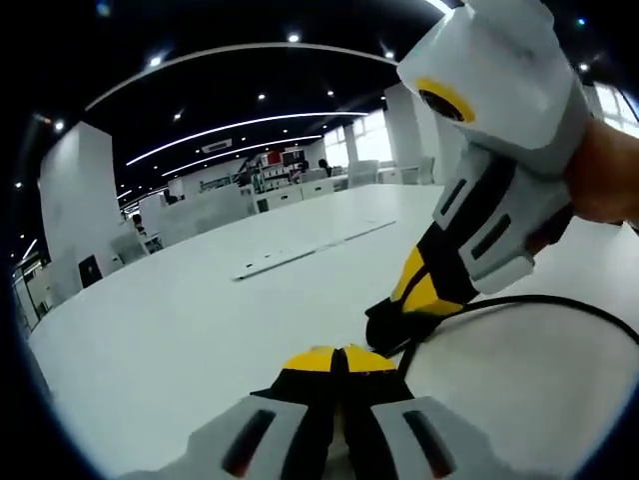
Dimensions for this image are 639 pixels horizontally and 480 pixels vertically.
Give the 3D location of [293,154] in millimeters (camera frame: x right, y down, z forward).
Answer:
(-1045, -2294, 4834)

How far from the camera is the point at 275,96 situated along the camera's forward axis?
3.342 meters

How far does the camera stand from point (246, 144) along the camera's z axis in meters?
4.966

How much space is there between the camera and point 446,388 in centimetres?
8.3

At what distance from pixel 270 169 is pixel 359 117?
282.3 centimetres

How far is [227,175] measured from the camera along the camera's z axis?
4919 millimetres

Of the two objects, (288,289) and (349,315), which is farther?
(288,289)

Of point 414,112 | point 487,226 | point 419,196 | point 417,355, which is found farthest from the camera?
point 414,112

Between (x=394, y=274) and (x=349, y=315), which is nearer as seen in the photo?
(x=349, y=315)

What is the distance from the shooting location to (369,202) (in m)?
0.586

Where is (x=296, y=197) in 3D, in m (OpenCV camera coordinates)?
(-0.416, -0.525, 2.185)

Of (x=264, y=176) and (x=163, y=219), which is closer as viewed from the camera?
(x=163, y=219)

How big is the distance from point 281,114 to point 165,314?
526.7 centimetres

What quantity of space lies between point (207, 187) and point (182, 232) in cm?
500.3

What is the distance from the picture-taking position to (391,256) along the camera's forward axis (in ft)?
0.807

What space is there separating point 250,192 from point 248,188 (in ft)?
0.146

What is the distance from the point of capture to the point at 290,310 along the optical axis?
0.597 feet

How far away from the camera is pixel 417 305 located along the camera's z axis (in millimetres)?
113

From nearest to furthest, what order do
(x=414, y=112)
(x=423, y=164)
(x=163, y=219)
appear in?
(x=163, y=219), (x=423, y=164), (x=414, y=112)

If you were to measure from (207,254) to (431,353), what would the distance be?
18.19 inches

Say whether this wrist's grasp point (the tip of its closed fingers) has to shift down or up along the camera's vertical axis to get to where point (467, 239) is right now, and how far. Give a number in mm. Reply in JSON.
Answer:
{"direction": "up", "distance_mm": 54}

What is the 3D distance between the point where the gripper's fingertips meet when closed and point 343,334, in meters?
0.025

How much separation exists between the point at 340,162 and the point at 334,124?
1.142 m

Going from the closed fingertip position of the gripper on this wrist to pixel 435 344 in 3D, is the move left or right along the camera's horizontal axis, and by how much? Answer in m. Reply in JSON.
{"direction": "right", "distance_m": 0.068}

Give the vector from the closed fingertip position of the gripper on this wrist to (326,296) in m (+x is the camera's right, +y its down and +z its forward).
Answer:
(-0.005, -0.004, 0.070)

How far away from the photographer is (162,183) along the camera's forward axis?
14.076 ft

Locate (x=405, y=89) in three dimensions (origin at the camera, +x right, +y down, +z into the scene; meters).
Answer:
(1.394, -3.090, 3.130)
